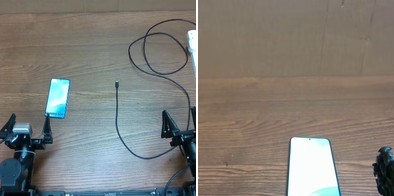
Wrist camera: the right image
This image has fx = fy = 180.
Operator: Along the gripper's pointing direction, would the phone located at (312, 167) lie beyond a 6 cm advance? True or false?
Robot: true
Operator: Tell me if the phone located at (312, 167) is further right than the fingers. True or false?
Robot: true
